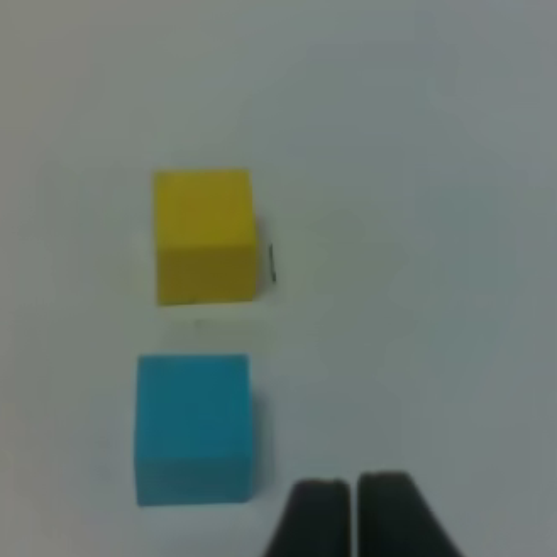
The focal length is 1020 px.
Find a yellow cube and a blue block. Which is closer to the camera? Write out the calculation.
Yellow cube: pixel (207, 229), depth ~ 38.8 cm
Blue block: pixel (195, 410), depth ~ 34.2 cm
Depths: 34.2 < 38.8
Closer: blue block
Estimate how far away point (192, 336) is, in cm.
40.4
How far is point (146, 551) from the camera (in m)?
0.348
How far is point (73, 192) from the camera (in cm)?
44.5
